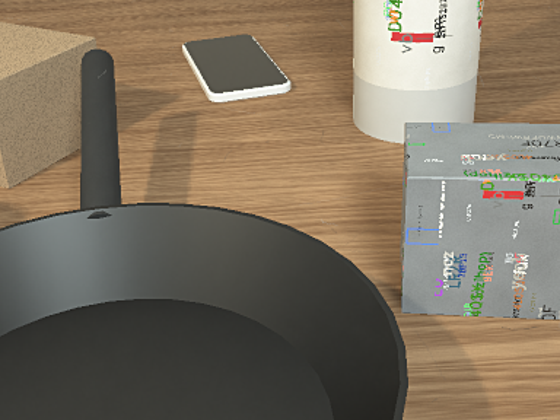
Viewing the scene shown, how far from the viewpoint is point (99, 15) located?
34.42 inches

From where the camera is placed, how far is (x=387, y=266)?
43.8 cm

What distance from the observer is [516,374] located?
36.2 centimetres

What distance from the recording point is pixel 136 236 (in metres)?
0.414

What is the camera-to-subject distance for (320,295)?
1.214 feet

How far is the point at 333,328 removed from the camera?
0.358 m

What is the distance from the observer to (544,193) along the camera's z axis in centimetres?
35.9

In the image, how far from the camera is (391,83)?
0.549 m
